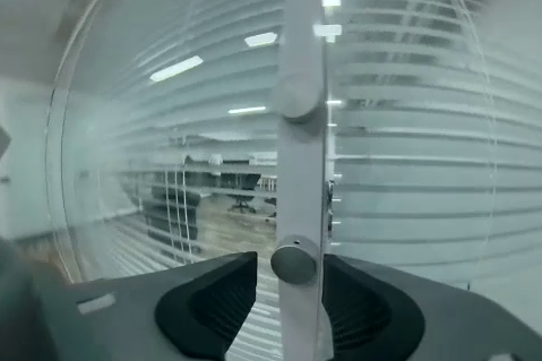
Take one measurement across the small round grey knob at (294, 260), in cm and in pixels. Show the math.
Real size ≈ 2.9 cm
Endpoints: (272, 257), (316, 263)
Size in pixels = √((316 − 272)² + (263 − 257)²) = 44 px
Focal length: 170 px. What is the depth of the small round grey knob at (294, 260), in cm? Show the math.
Depth = focal length × real size ÷ size in pixels = 170 × 2.9 ÷ 44 = 11.2 cm
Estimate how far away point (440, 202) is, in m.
0.12
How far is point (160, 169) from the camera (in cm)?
19.4
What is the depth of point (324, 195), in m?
0.11
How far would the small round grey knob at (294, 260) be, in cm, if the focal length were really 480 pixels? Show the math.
Depth = focal length × real size ÷ size in pixels = 480 × 2.9 ÷ 44 = 31.6 cm
